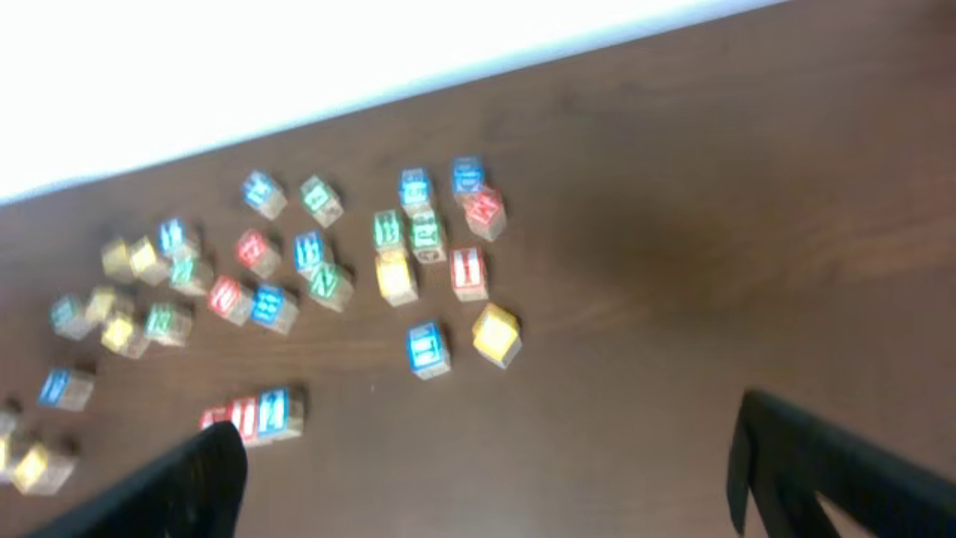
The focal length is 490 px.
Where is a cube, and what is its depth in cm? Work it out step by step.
Position in the image: (429, 359)
Edge pixels: (418, 325), (434, 375)
Size in pixels = √((434 - 418)² + (375 - 325)²) = 52 px
Actual size ≈ 4.7 cm
Depth = focal length × actual size / size in pixels = 490 × 4.7 / 52 = 44.3 cm
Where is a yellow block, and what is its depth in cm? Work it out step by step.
Position in the image: (496, 326)
Edge pixels: (477, 321), (513, 344)
Size in pixels = √((513 - 477)² + (344 - 321)²) = 43 px
Actual size ≈ 3.9 cm
Depth = focal length × actual size / size in pixels = 490 × 3.9 / 43 = 44.4 cm
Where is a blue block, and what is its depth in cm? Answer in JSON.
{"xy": [57, 380], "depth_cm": 50.8}
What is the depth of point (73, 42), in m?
0.521
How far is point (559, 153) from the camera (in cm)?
54.1
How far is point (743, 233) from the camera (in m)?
0.456
